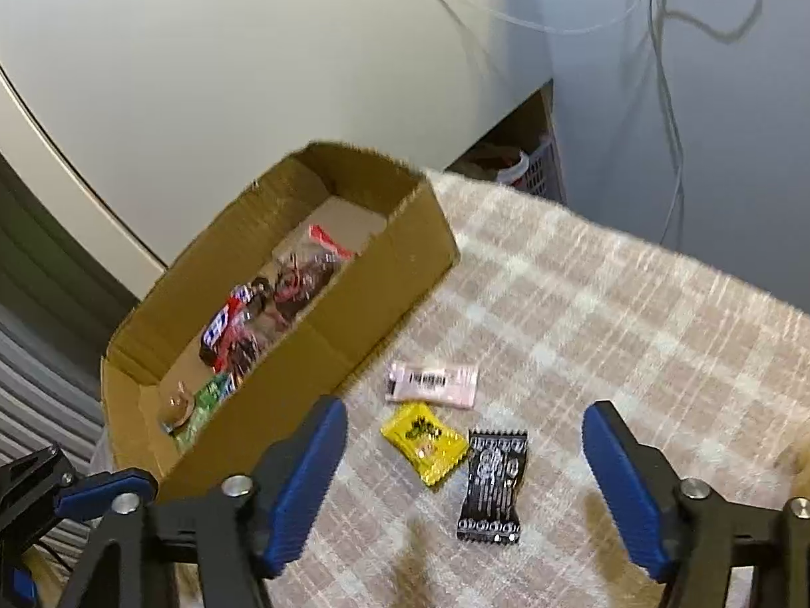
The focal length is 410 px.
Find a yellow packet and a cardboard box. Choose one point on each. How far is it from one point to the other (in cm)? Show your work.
Yellow packet: at (433, 447), depth ≈ 18.6 cm
Cardboard box: at (378, 207), depth ≈ 30.5 cm
Offset across the image ≈ 14.9 cm
Depth offset = 30.5 − 18.6 = 11.9 cm
Total distance = √(offset across the image² + depth offset²) = √(14.9² + 11.9²) = 19.1 cm
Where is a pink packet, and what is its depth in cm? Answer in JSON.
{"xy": [441, 384], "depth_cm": 20.9}
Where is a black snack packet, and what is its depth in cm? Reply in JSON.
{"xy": [496, 453], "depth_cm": 17.7}
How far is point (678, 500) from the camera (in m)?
0.07
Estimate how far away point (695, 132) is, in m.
0.50
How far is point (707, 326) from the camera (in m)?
0.18
